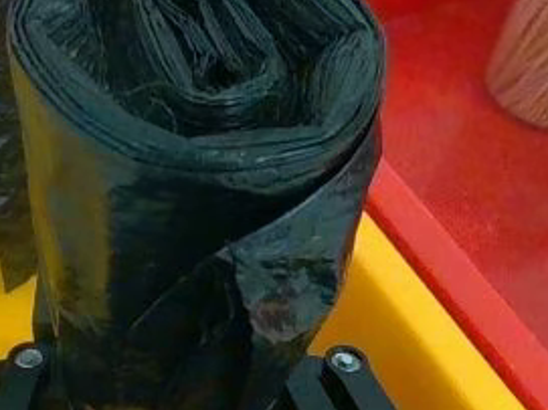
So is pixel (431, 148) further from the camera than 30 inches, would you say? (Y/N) N
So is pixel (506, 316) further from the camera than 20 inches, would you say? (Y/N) N
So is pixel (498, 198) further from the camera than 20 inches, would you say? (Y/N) N
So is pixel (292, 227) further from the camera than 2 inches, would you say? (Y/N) Y
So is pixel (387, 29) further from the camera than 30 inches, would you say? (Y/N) N
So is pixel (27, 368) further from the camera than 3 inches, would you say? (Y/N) Y
